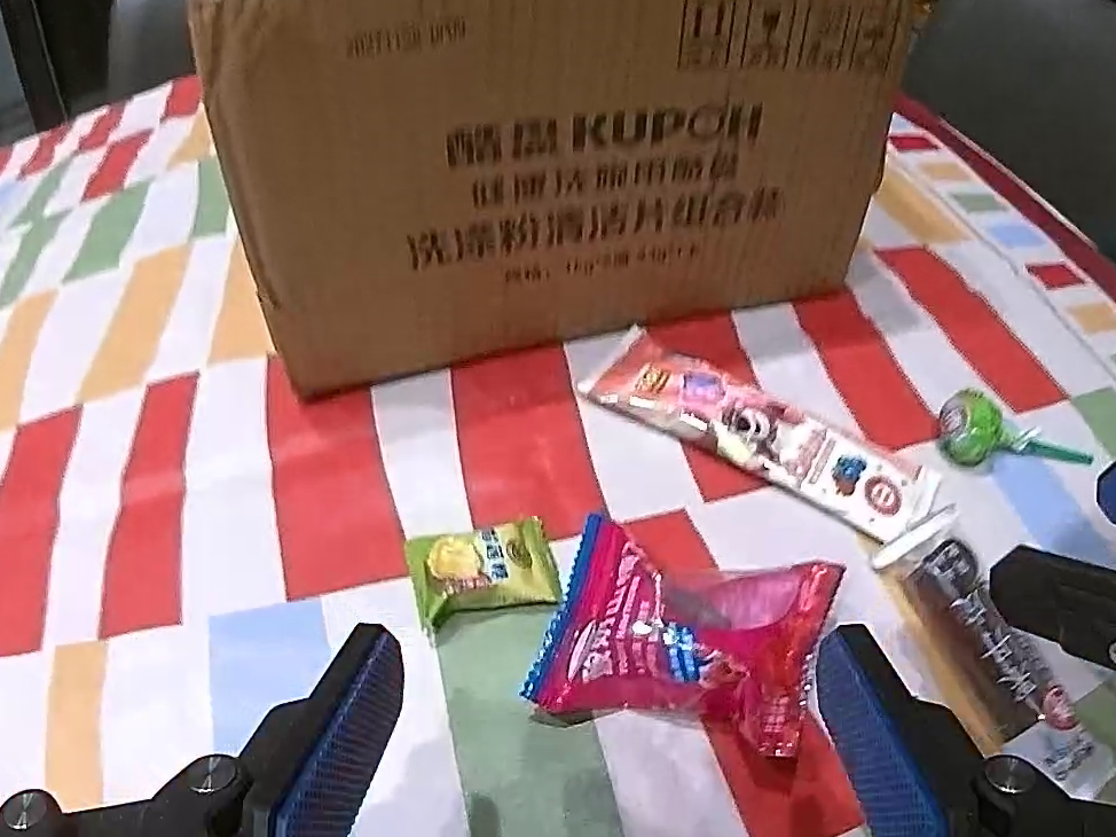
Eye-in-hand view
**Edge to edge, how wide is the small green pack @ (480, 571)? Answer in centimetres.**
2.3 centimetres

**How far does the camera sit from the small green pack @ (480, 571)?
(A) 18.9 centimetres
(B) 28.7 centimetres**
(A) 18.9 centimetres

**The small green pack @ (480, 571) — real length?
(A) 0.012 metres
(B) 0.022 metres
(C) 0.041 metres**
(C) 0.041 metres

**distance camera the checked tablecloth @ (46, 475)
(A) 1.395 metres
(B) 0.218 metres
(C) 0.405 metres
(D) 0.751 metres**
(B) 0.218 metres

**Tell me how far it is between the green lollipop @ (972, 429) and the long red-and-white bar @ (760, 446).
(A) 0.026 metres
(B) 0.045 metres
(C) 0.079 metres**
(C) 0.079 metres

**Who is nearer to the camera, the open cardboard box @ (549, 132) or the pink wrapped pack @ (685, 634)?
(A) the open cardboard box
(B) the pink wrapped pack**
(B) the pink wrapped pack

